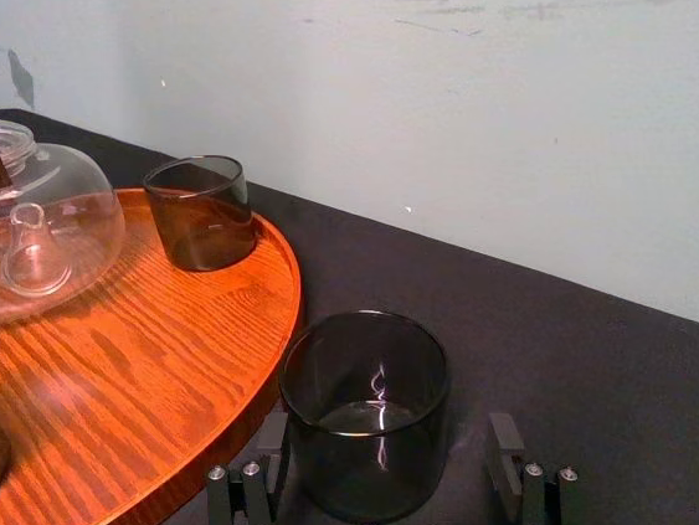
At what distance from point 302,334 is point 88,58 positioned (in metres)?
0.58

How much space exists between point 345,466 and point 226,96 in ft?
1.35

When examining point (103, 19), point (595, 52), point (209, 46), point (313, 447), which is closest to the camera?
point (313, 447)

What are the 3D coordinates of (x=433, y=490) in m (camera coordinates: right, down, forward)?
(0.038, 0.103, 0.213)

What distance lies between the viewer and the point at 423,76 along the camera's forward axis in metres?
0.35

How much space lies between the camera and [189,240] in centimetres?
35.7

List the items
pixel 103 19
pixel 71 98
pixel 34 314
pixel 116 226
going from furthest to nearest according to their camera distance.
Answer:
pixel 71 98 → pixel 103 19 → pixel 116 226 → pixel 34 314

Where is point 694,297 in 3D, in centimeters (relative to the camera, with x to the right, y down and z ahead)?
(22.3, 2.2, 30.3)

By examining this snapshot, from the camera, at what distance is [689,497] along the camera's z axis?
20.3cm

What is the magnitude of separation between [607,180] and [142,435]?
0.31 m

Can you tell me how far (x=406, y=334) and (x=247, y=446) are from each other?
9.8 cm

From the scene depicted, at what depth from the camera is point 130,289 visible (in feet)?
1.17

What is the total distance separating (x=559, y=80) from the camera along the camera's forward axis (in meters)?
0.30

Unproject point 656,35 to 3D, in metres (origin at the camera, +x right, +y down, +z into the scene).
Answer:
(0.165, -0.122, 0.258)

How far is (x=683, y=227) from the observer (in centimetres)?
29.0

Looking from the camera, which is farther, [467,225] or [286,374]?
[467,225]

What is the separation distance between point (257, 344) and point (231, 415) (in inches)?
2.53

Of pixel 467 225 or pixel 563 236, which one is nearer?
pixel 563 236

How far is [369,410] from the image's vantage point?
24.9 cm

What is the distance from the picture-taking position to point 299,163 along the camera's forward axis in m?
0.47

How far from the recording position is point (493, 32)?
1.018 feet

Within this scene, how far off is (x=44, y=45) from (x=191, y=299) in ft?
1.82

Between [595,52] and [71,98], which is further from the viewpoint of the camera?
[71,98]
